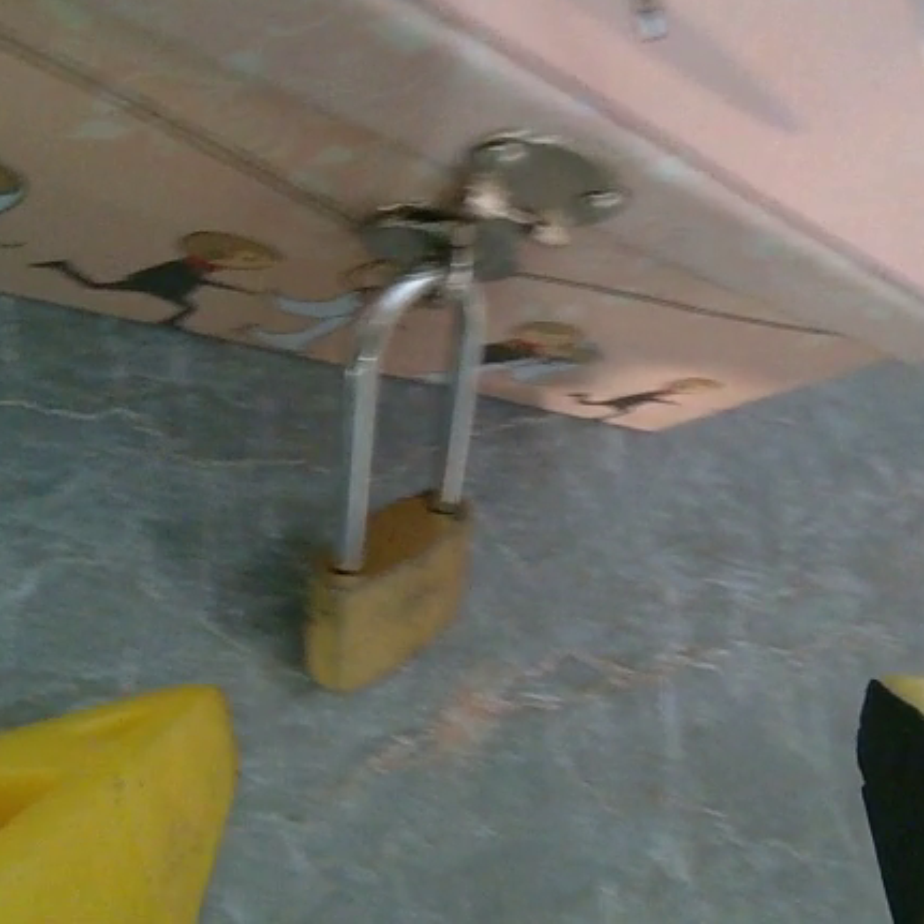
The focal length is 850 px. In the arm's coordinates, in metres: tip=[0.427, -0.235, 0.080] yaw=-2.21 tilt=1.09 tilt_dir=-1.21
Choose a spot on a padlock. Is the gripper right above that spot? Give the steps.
Padlock: at (386, 590)
Where the gripper would land: (263, 734)
Error right in the picture ≈ 0.007 m
Error up in the picture ≈ 0.021 m
Picture right, in the arm's axes = (cos(yaw), sin(yaw)) = (cos(-2.21), sin(-2.21)) = (-0.597, -0.803)
Picture up, in the arm's axes = (-sin(yaw), cos(yaw)) = (0.803, -0.597)
Move = error right × picture right + error up × picture up = 0.007 × (-0.597, -0.803) + 0.021 × (0.803, -0.597) = (0.013, -0.018) m
New position = tip + move = (0.427, -0.235) + (0.013, -0.018) = (0.440, -0.253) m
Distance to move = √(0.013² + (-0.018)²) = 0.022 m
Lined up (within 0.02 m)? 0.022 ≥ 0.02, so no
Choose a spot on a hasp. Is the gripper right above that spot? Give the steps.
Hasp: at (532, 185)
Where the gripper would land: (263, 734)
Error right in the picture ≈ -0.014 m (measured parallel to the ground, though from here the point appears right of the landing spot)
Error up in the picture ≈ 0.058 m
Picture right, in the arm's axes = (cos(yaw), sin(yaw)) = (cos(-2.21), sin(-2.21)) = (-0.597, -0.803)
Picture up, in the arm's axes = (-sin(yaw), cos(yaw)) = (0.803, -0.597)
Move = error right × picture right + error up × picture up = -0.014 × (-0.597, -0.803) + 0.058 × (0.803, -0.597) = (0.055, -0.023) m
New position = tip + move = (0.427, -0.235) + (0.055, -0.023) = (0.482, -0.258) m
Distance to move = √(0.055² + (-0.023)²) = 0.060 m
Lined up (within 0.02 m)? 0.060 ≥ 0.02, so no
